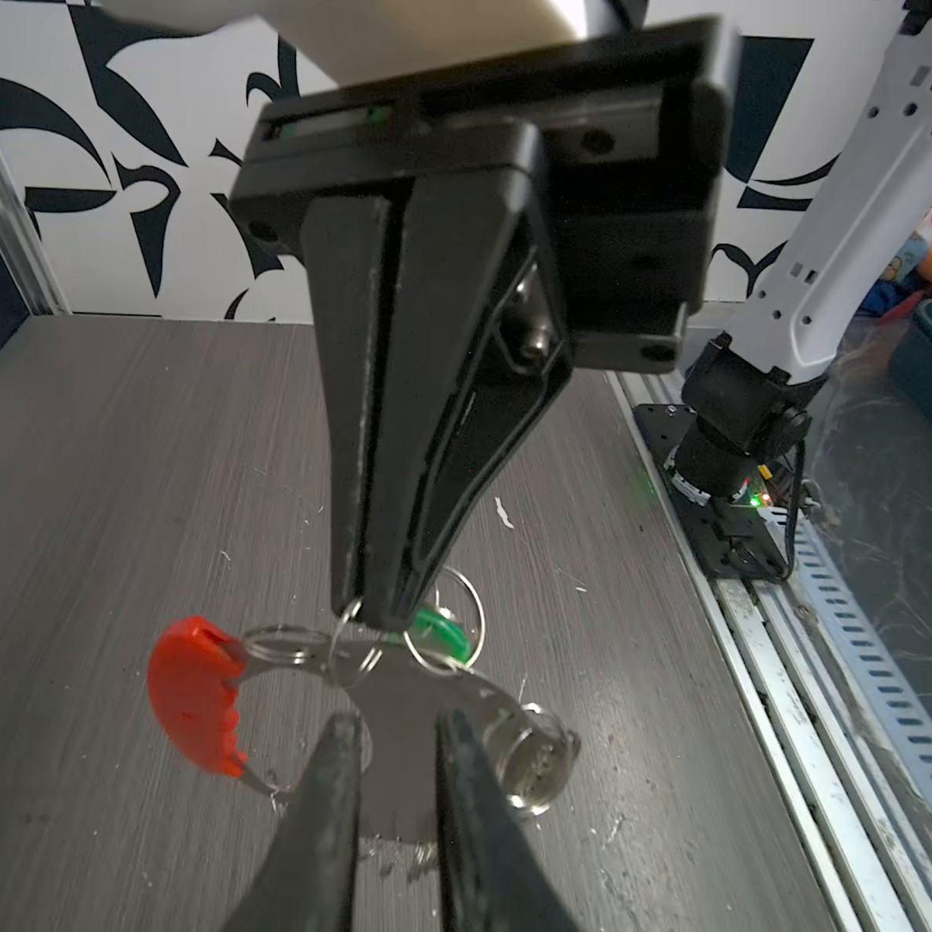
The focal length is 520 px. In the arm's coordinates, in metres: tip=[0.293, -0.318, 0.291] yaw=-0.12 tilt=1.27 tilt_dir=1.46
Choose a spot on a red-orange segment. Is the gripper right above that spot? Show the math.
Red-orange segment: pixel (187, 694)
Spot straight below the gripper: (401, 931)
Error right in the picture ≈ -0.061 m
Error up in the picture ≈ 0.032 m
Picture right, in the arm's axes = (cos(yaw), sin(yaw)) = (cos(-0.12), sin(-0.12)) = (0.993, -0.120)
Picture up, in the arm's axes = (-sin(yaw), cos(yaw)) = (0.120, 0.993)
Move = error right × picture right + error up × picture up = -0.061 × (0.993, -0.120) + 0.032 × (0.120, 0.993) = (-0.057, 0.039) m
Target = tip + move = (0.293, -0.318) + (-0.057, 0.039) = (0.236, -0.279) m
Distance to move = √((-0.057)² + 0.039²) = 0.069 m
Lined up (within 0.02 m)? 0.069 ≥ 0.02, so no
